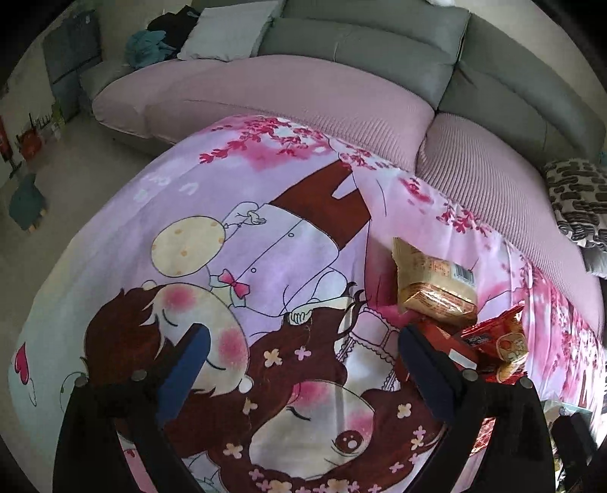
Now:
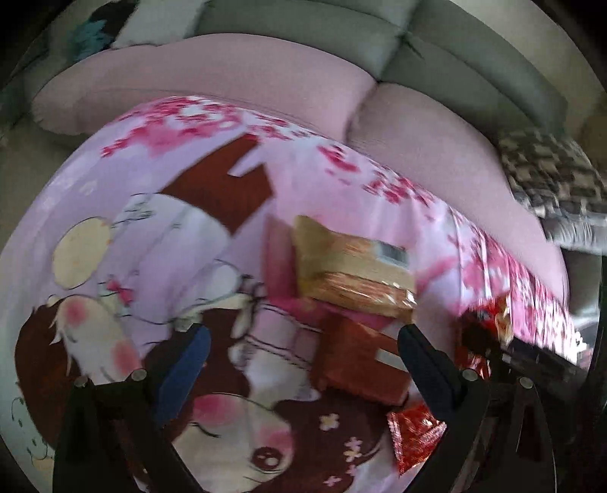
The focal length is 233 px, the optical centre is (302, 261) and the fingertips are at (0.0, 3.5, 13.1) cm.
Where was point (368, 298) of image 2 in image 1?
[446, 307]
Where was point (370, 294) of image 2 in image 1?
[447, 304]
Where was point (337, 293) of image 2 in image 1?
[424, 301]
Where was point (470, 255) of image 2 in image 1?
[519, 281]
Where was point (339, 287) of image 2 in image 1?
[427, 296]
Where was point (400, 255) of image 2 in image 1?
[468, 275]
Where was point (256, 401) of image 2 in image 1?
[349, 388]
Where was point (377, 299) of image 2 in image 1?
[451, 309]
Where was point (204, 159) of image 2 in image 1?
[306, 179]
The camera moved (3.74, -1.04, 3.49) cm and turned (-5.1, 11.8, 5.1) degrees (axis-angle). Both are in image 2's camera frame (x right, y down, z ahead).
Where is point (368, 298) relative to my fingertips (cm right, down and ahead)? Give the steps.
Same point in image 1: (446, 307)
Lens distortion: too large to triangulate
Depth ≈ 13.8 cm
Right of the camera ≈ 4.1 cm
Down from the camera ≈ 2.3 cm
Offset = (right, down, depth) - fingertips = (4.1, 2.3, 13.8) - (0.0, 3.5, 13.1) = (4.1, -1.2, 0.7) cm
Would closing now pinch that exact spot? maybe
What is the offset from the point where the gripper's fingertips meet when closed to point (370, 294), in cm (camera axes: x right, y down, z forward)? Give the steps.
Same point in image 1: (447, 304)
Lens distortion: too large to triangulate
Depth ≈ 13.7 cm
Right of the camera = (x - centre x) · depth / focal length = (370 - 302) · 13.7 / 233 = 4.0 cm
Down from the camera = (y - centre y) · depth / focal length = (294 - 261) · 13.7 / 233 = 1.9 cm
Offset = (right, down, depth) - fingertips = (4.0, 1.9, 13.7) - (0.0, 3.5, 13.1) = (4.0, -1.6, 0.6) cm
Would closing now pinch that exact spot? maybe
